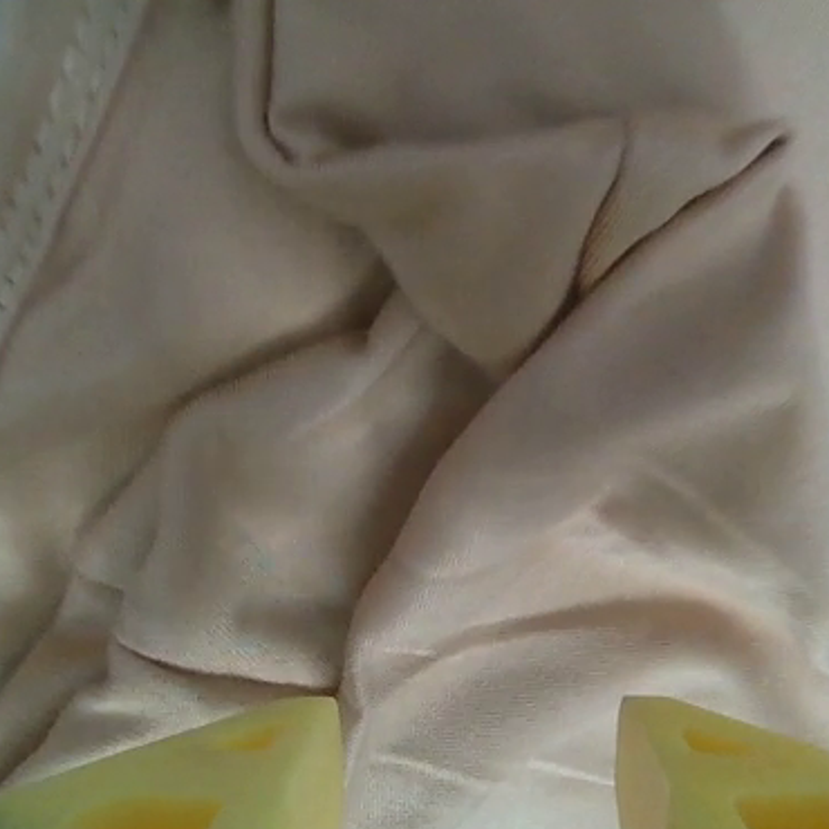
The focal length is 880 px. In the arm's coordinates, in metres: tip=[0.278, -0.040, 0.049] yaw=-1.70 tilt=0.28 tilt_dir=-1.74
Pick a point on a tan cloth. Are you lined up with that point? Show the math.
Tan cloth: at (337, 330)
Going straight down, the gripper lands at: (427, 610)
Gap right in the picture ~ -0.007 m
Gap up in the picture ~ 0.035 m
Picture right, in the arm's axes = (cos(yaw), sin(yaw)) = (cos(-1.70), sin(-1.70)) = (-0.129, -0.992)
Picture up, in the arm's axes = (-sin(yaw), cos(yaw)) = (0.992, -0.129)
Move = gap right * picture right + gap up * picture up = -0.007 * (-0.129, -0.992) + 0.035 * (0.992, -0.129) = (0.036, 0.002) m
Target = tip + move = (0.278, -0.040) + (0.036, 0.002) = (0.314, -0.038) m
Length of the move = sqrt(0.036**2 + 0.002**2) = 0.036 m
Lined up (within 0.02 m)? 0.036 >= 0.02, so no
